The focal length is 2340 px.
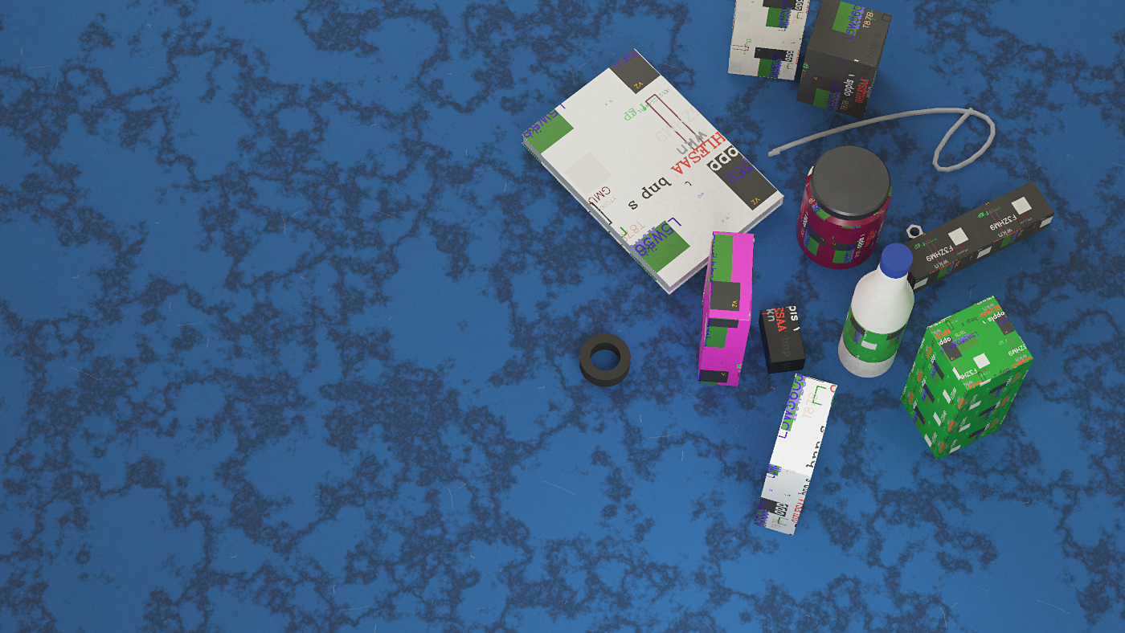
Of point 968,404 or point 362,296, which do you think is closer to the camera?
point 968,404

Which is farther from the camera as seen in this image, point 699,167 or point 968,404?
point 699,167

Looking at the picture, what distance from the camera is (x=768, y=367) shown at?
8.005 ft

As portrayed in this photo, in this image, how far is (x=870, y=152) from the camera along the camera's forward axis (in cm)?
241.1

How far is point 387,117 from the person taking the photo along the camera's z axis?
2570 millimetres

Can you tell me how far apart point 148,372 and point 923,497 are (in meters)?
0.815

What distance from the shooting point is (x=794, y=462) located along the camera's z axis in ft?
7.289

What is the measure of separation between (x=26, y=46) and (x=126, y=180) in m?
0.207

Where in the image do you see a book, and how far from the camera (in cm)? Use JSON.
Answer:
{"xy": [651, 169], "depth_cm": 252.3}

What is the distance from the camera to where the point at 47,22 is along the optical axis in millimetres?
2615

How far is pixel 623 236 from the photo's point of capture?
2.490 metres

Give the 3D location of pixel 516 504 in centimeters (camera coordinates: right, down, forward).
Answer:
(-4.7, 19.2, 238.8)

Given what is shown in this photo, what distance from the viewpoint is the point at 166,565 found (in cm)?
235.8

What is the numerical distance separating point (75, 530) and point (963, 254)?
3.168 ft

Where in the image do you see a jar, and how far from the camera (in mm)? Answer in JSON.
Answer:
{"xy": [844, 207], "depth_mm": 2385}

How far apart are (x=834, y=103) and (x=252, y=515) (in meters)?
0.774

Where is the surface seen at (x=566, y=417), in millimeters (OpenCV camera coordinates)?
(5, 105, 2428)

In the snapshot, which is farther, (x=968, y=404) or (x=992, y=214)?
(x=992, y=214)

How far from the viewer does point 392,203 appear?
252.7 cm
